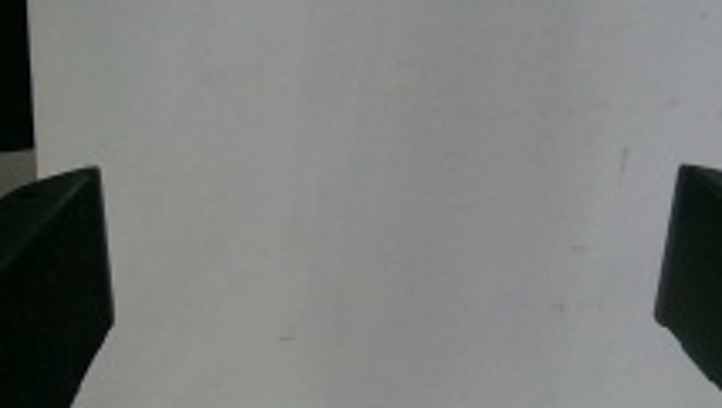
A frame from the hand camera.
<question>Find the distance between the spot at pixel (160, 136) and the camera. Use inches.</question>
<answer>Measured from the camera, the spot at pixel (160, 136) is 11.3 in away.</answer>
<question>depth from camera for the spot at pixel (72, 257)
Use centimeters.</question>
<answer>The estimated depth of the spot at pixel (72, 257) from the camera is 8.9 cm.</answer>
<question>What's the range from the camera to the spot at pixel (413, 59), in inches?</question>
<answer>The estimated depth of the spot at pixel (413, 59) from the camera is 11.4 in.</answer>
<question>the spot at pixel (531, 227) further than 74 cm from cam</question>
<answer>Nope.</answer>
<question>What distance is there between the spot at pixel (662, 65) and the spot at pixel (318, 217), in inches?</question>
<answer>The distance of the spot at pixel (662, 65) from the spot at pixel (318, 217) is about 6.0 in.</answer>
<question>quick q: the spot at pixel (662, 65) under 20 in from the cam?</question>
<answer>Yep.</answer>
